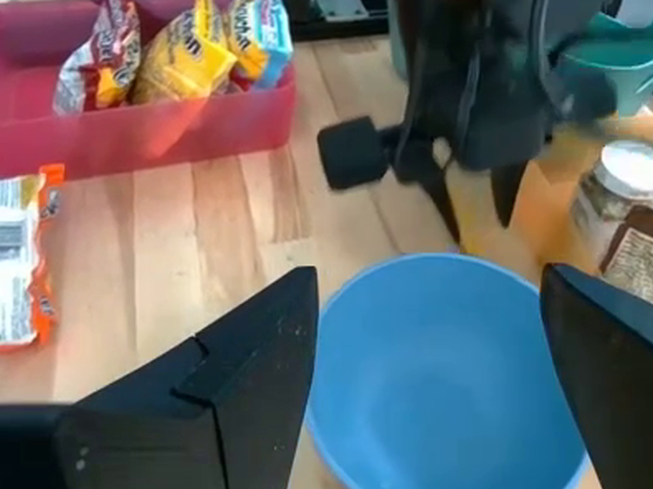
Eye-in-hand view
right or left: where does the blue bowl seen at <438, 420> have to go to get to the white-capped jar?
right

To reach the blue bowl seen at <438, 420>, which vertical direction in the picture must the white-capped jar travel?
down

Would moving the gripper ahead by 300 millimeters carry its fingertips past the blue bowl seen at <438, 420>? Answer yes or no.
Yes

